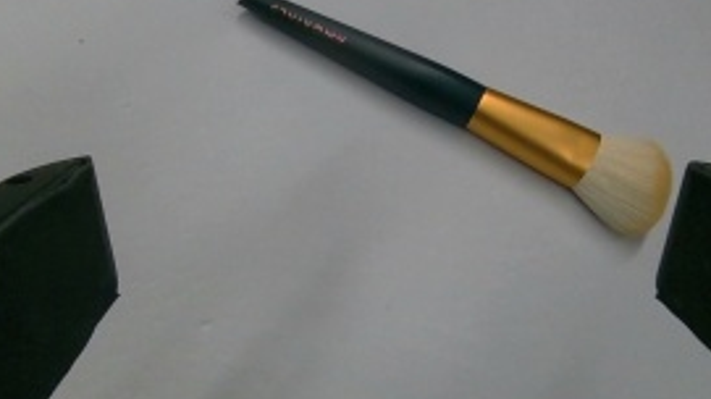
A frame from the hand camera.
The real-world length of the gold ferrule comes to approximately 4.5 centimetres.
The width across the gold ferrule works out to 2.0 centimetres.
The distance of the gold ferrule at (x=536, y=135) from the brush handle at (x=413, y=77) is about 5.0 centimetres.
